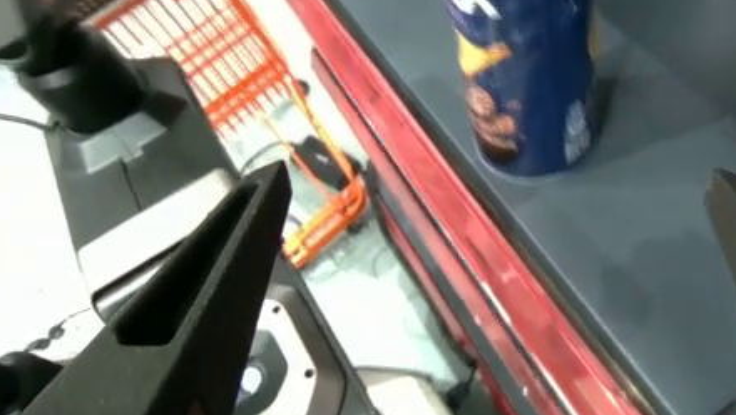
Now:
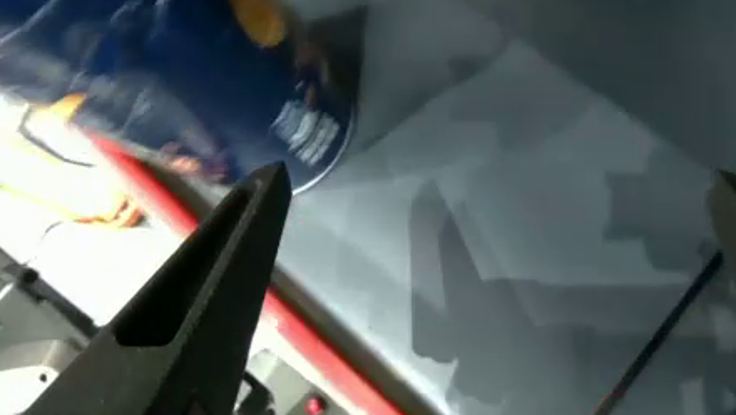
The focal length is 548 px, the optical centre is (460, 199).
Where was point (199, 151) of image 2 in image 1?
[523, 111]
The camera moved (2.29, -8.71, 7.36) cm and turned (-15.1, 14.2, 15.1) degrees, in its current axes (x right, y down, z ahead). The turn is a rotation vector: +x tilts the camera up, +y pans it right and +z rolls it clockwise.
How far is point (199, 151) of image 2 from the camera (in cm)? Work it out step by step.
Match in image 1: (523, 111)
Lens distortion: small
Corrected for the turn = (523, 111) rotated by (15.1, -14.2, -15.1) degrees = (339, -44)
Shift in y = -44 - 151 = -195 px
Pixels from centre = -44 - 199 = -243 px
Depth = (focal length * move down - pixels from centre * move ahead) / shift = (548 * (-8.71) - (-243) * 7.36) / (-195) = (-4773.08 - (-1788.48)) / (-195) = -2984.6 / (-195) = 15.3 cm
